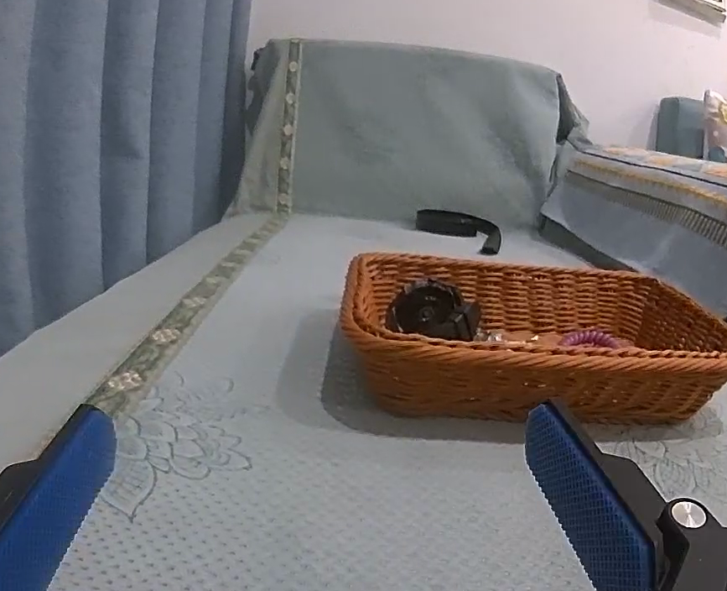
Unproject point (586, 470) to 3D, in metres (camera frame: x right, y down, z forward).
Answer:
(0.042, 0.033, 0.086)

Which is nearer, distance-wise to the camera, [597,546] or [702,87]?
[597,546]

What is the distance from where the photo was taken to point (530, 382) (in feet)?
0.941

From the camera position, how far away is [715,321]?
1.073ft

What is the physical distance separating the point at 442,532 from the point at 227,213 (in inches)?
41.35

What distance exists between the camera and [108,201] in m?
0.689

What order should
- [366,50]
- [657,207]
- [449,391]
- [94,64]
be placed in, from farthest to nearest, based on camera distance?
[366,50]
[657,207]
[94,64]
[449,391]

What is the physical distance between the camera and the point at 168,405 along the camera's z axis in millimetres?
298

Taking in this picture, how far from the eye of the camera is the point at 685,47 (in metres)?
1.279

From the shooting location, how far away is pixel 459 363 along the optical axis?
0.883ft

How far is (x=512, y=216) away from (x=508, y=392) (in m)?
0.978

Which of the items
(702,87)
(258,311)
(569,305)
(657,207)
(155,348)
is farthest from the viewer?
(702,87)

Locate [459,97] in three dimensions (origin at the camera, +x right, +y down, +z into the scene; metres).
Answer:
(0.242, -0.482, 1.192)

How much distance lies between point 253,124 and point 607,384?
1100 mm

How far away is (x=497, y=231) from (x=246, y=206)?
1.887ft

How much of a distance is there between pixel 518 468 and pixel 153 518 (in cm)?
19.0

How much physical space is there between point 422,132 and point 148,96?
68.5 centimetres

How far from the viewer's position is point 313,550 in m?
0.199

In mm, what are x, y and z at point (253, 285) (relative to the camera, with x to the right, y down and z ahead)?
(-118, -10, 546)

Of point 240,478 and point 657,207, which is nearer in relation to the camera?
point 240,478

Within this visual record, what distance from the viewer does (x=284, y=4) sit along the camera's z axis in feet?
4.113

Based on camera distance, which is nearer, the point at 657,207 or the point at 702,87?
the point at 657,207

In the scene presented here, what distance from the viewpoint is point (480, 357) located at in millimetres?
264
